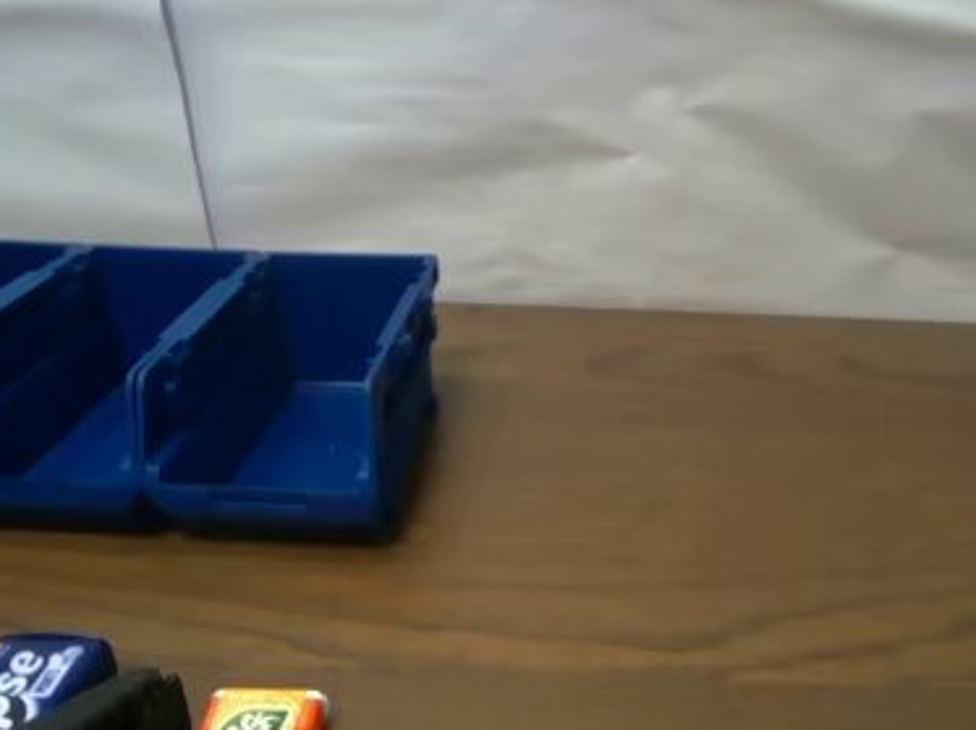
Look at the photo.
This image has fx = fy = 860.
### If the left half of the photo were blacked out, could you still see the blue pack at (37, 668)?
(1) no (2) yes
(1)

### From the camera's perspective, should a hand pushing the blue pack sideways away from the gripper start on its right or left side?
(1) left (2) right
(2)

